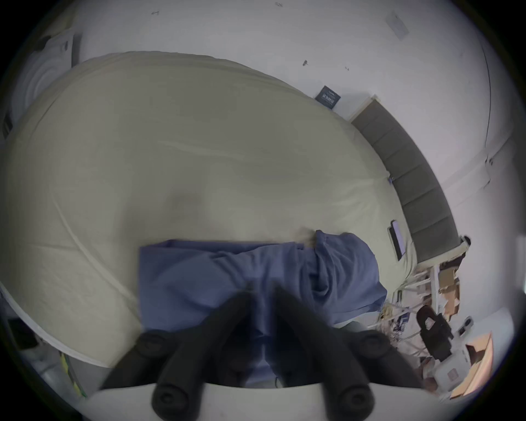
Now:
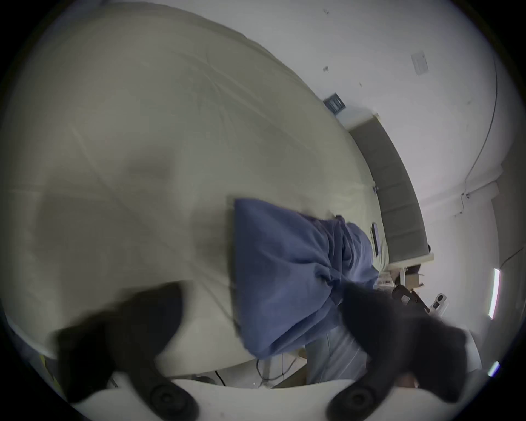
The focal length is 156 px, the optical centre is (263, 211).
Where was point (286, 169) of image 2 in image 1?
[236, 196]
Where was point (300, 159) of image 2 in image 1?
[259, 178]
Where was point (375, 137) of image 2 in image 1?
[380, 122]
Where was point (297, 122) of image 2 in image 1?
[263, 135]
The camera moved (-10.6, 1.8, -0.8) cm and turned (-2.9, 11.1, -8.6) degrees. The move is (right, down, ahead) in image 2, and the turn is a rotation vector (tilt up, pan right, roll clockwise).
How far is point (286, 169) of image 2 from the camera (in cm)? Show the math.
Match in image 1: (236, 196)
Lens distortion: small
Without the rotation = (236, 196) rotated by (2.9, -11.1, 8.6) degrees = (207, 180)
Shift in x = 207 − 286 = -79 px
Pixels from centre = 207 − 263 = -56 px
Depth = (focal length × move right − pixels from centre × move ahead) ÷ shift = (156 × (-10.6) − (-56) × (-0.8)) ÷ (-79) = (-1653.6 − 44.8) ÷ (-79) = -1698.4 ÷ (-79) = 21.5 cm
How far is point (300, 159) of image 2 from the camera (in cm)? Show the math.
Match in image 1: (259, 178)
Lens distortion: small
Without the rotation = (259, 178) rotated by (2.9, -11.1, 8.6) degrees = (234, 166)
Shift in x = 234 − 300 = -66 px
Pixels from centre = 234 − 263 = -29 px
Depth = (focal length × move right − pixels from centre × move ahead) ÷ shift = (156 × (-10.6) − (-29) × (-0.8)) ÷ (-66) = (-1653.6 − 23.2) ÷ (-66) = -1676.8 ÷ (-66) = 25.4 cm
